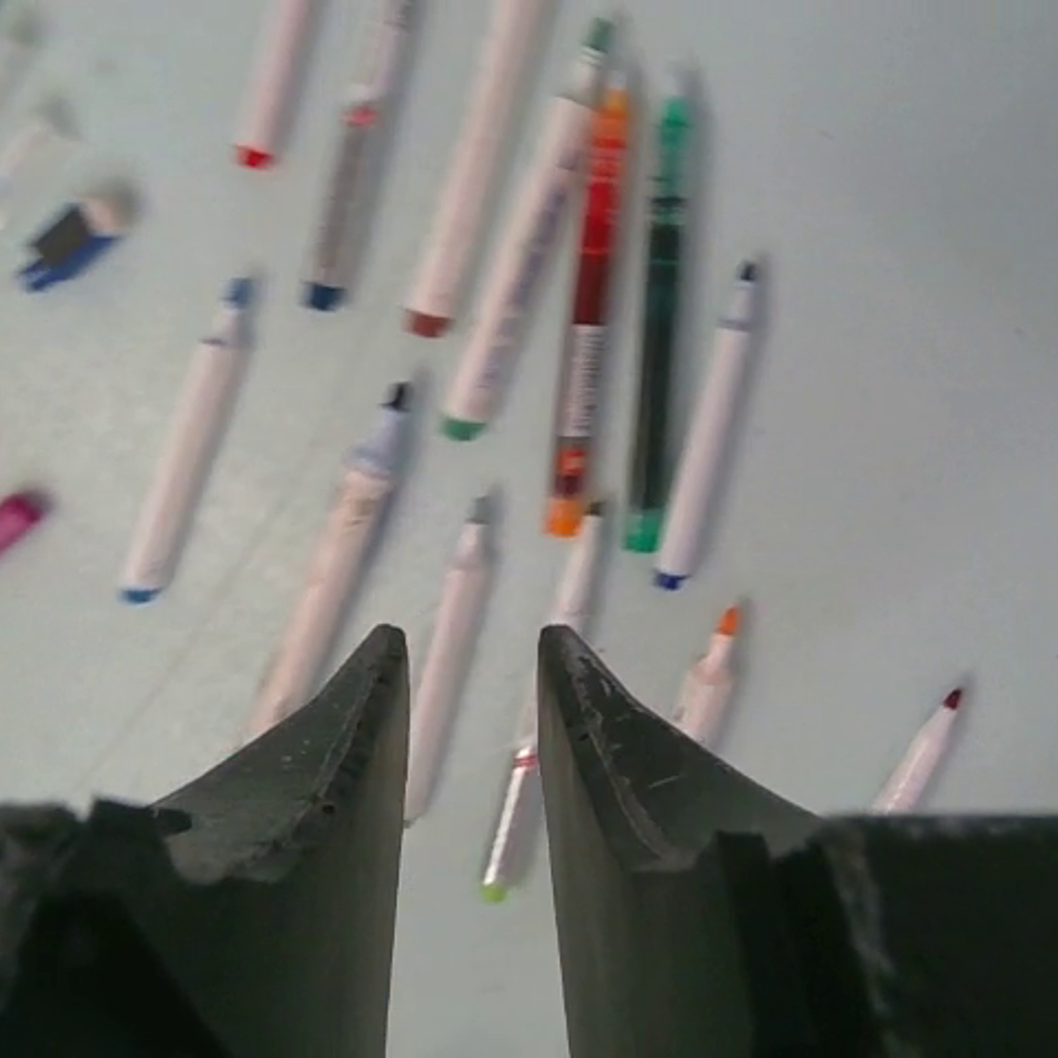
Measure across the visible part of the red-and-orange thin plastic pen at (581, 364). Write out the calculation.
Real size ≈ 12.1 cm
Edges: (562, 536), (616, 70)
Apparent size = sqrt((616 - 562)^2 + (536 - 70)^2) = 469 px
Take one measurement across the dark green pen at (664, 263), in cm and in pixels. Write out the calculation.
Real size ≈ 12.3 cm
Edges: (643, 552), (679, 73)
Apparent size = sqrt((679 - 643)^2 + (552 - 73)^2) = 480 px
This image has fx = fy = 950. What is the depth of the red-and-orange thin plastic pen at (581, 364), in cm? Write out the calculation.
Depth = focal length * real size / apparent size = 950 * 12.1 / 469 = 24.5 cm
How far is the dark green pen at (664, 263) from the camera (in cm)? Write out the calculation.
Depth = focal length * real size / apparent size = 950 * 12.3 / 480 = 24.3 cm
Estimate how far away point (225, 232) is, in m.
0.281
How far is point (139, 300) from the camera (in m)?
0.294
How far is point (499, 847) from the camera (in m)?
0.296
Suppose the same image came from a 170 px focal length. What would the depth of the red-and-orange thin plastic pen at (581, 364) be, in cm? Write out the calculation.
Depth = focal length * real size / apparent size = 170 * 12.1 / 469 = 4.4 cm
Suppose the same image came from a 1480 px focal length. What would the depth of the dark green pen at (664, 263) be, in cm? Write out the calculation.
Depth = focal length * real size / apparent size = 1480 * 12.3 / 480 = 37.9 cm
